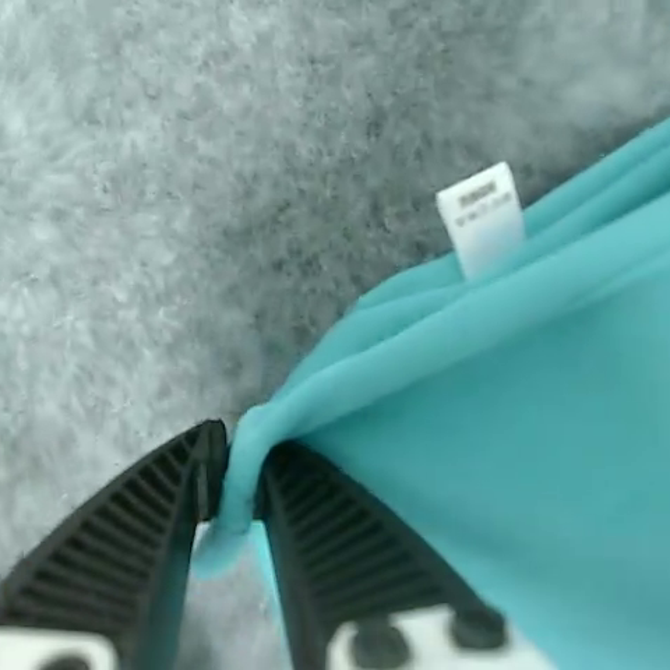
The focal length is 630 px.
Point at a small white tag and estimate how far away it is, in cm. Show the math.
Location: (479, 215)
Opposite edges: (469, 177), (499, 254)
Apparent span = √((499 − 469)² + (254 − 177)²) = 83 px
Real span ≈ 1.6 cm
Depth = focal length × real span ÷ apparent span = 630 × 1.6 ÷ 83 = 12.1 cm
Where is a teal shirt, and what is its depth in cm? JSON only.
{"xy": [521, 420], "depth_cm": 12.3}
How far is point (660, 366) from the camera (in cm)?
11.6
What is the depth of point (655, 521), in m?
0.120
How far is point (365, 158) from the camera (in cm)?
13.4
